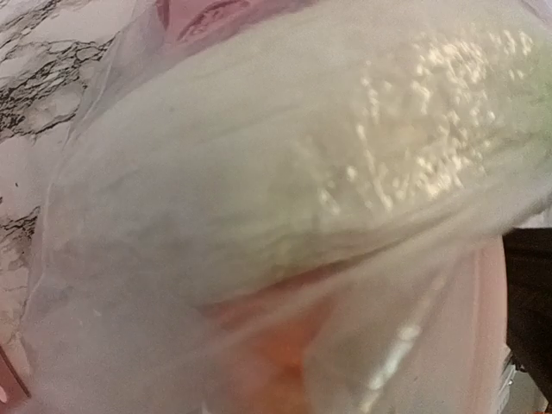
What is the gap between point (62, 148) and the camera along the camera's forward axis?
0.112 meters

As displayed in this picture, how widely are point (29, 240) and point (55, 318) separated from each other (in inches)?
1.52

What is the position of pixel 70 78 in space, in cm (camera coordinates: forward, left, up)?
(11.5, 11.1, 7.1)

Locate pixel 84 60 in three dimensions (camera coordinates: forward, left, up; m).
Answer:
(0.118, 0.107, 0.082)

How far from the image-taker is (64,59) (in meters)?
0.113

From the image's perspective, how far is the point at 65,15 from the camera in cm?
11.2

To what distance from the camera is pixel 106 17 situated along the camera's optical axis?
12.4cm

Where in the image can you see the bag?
(259, 198)

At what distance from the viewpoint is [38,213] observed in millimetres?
104

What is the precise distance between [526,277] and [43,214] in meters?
0.178

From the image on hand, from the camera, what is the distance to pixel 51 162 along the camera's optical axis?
0.109 meters

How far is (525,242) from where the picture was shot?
0.054 metres

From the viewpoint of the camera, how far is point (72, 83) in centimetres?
11.5
